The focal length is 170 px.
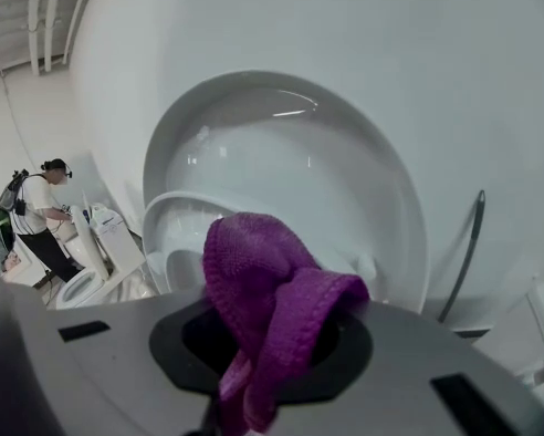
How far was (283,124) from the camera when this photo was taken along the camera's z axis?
5.34 inches

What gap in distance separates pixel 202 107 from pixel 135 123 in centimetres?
91.4

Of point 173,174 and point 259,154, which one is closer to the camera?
point 259,154

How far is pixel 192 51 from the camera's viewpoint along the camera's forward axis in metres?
0.331

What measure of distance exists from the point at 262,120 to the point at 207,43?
0.448 metres

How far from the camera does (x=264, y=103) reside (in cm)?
13.1

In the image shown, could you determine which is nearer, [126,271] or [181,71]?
[181,71]

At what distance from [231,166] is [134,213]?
5.802 feet

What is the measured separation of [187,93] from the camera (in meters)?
0.119

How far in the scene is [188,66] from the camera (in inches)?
14.52

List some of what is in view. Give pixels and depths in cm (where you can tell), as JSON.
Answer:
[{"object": "purple cloth", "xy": [265, 283]}, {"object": "lid", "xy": [293, 151], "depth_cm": 14.2}, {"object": "raised white toilet seat", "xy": [167, 215]}]

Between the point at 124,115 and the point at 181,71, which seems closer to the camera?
the point at 181,71

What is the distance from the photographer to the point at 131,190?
1105 mm

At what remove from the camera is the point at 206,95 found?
0.129m

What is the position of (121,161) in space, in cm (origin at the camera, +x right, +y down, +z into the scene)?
(-113.7, -39.7, 93.9)

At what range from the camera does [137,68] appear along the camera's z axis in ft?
1.449

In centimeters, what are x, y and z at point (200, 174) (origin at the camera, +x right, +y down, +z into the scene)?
(-8.8, -5.3, 19.1)

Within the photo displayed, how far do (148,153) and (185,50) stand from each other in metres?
0.493
